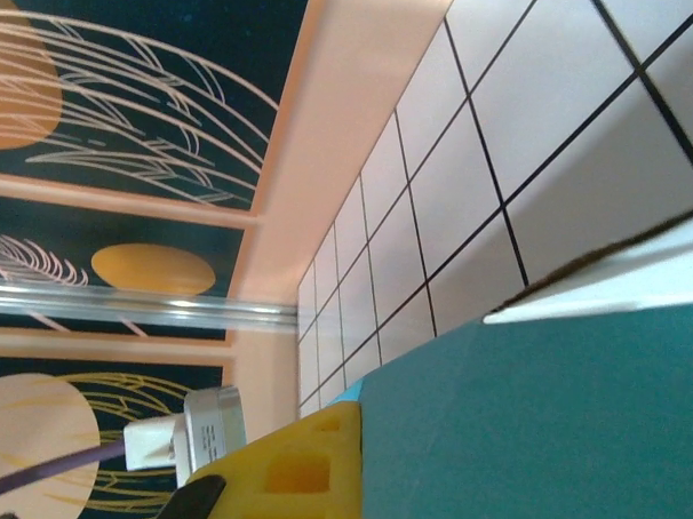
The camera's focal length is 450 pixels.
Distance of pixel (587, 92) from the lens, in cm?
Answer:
Approx. 22.1 cm
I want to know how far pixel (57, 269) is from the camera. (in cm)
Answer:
Approx. 67.7 cm
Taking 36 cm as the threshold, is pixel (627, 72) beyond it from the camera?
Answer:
Nope
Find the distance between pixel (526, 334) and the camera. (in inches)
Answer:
Approx. 2.7 in
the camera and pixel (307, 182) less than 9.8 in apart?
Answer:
Nope
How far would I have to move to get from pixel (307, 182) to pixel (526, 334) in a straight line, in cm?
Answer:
Approx. 49.1 cm
